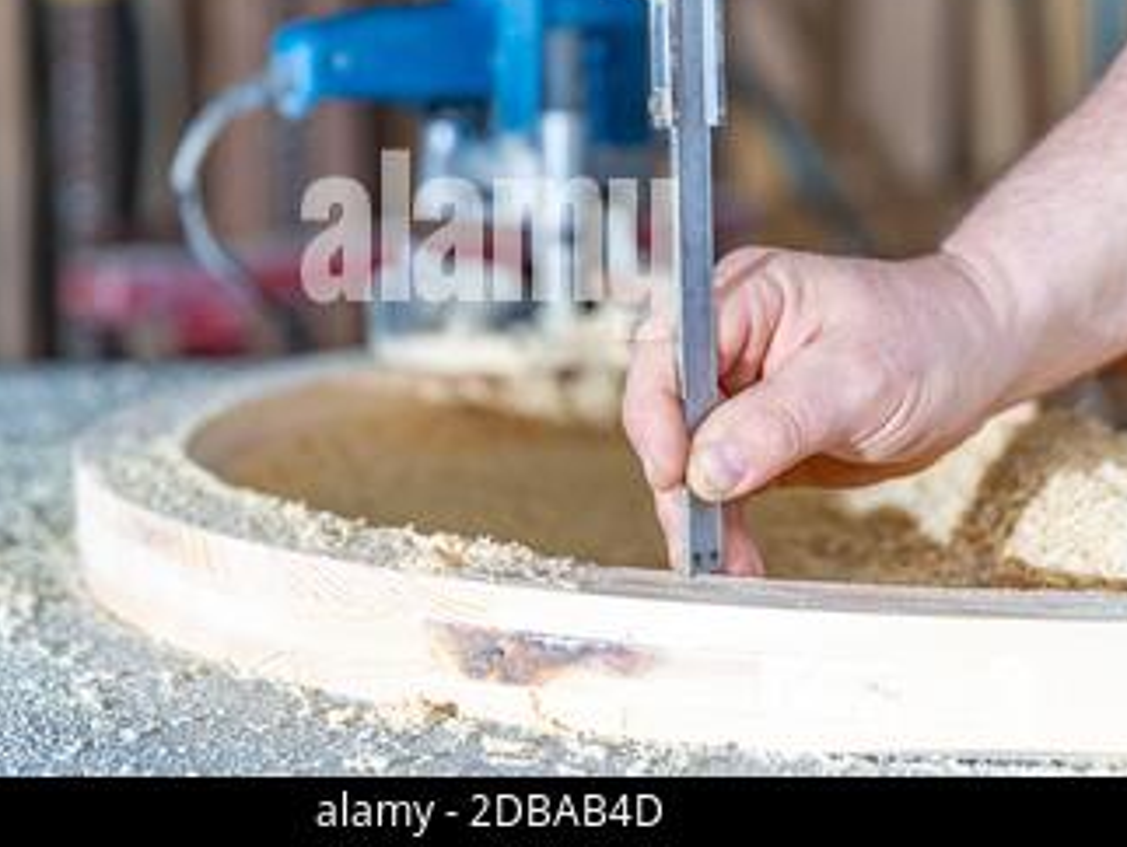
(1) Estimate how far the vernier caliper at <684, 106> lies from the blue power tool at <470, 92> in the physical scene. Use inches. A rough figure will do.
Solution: around 18in
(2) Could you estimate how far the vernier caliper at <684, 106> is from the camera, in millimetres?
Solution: around 1169mm
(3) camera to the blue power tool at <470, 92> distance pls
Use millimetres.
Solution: around 1617mm
